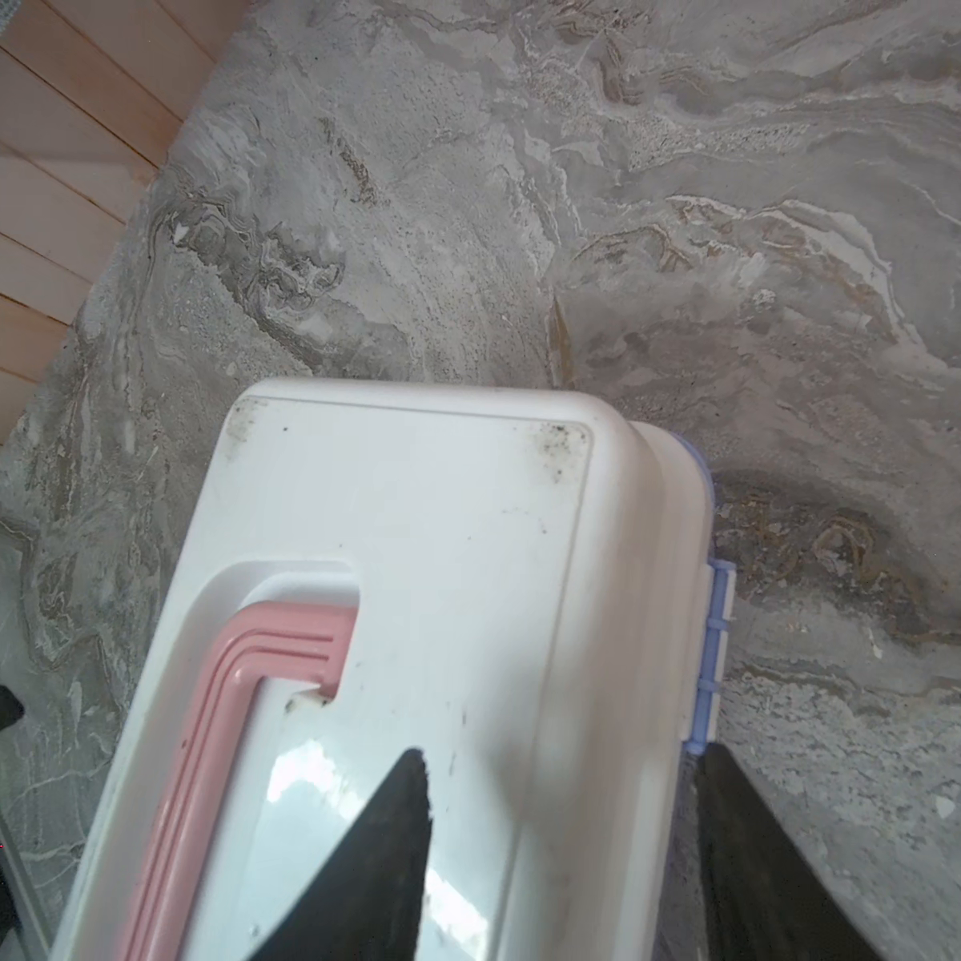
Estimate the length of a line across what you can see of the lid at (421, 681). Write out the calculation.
True size ≈ 16.2 cm
Opposite edges: (144, 668), (719, 695)
Size in pixels = √((719 − 144)² + (695 − 668)²) = 576 px
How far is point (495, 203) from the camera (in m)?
0.327
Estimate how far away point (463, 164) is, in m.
0.348
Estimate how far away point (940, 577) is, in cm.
19.0
